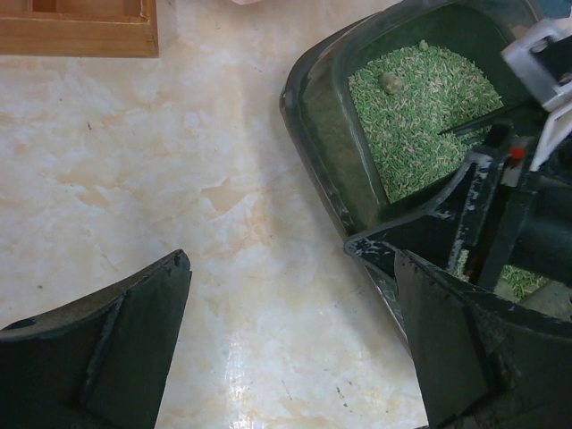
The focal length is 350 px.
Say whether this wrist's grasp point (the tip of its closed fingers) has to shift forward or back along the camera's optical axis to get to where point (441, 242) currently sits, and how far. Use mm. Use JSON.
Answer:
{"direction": "forward", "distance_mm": 57}

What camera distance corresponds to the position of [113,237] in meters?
0.303

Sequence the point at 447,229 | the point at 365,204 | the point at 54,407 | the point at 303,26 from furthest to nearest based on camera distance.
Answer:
the point at 303,26 > the point at 365,204 > the point at 447,229 > the point at 54,407

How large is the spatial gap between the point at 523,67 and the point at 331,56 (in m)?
0.123

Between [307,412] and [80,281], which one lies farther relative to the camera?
[307,412]

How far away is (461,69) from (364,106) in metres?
0.123

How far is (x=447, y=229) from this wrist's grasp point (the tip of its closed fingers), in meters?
0.103

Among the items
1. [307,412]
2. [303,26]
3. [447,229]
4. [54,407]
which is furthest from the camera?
[303,26]

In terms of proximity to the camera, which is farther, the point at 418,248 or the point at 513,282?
the point at 513,282

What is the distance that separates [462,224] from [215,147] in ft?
0.758

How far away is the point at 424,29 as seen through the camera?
35.3 cm

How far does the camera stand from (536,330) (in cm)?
6.9

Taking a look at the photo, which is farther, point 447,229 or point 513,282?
point 513,282

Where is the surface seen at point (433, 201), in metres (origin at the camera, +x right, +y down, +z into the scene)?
(0.079, -0.007, 0.193)

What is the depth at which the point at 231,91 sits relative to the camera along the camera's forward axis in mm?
345

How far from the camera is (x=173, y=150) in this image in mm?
325

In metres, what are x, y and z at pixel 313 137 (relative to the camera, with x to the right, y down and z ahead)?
(0.018, -0.061, 0.272)

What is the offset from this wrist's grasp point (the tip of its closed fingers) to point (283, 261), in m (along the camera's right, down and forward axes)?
(-0.007, 0.025, 0.182)

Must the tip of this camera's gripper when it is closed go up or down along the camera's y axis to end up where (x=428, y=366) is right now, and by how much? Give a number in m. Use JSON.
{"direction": "down", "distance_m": 0.031}

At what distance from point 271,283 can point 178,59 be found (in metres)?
0.235

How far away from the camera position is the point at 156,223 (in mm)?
312

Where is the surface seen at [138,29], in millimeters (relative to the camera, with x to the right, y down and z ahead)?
(-128, -157, 291)

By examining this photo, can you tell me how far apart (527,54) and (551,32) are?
0.012 metres

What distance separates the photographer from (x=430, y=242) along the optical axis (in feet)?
0.691

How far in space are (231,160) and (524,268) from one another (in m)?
0.249

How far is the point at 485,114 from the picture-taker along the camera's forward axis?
14.66 inches

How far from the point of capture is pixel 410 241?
219mm
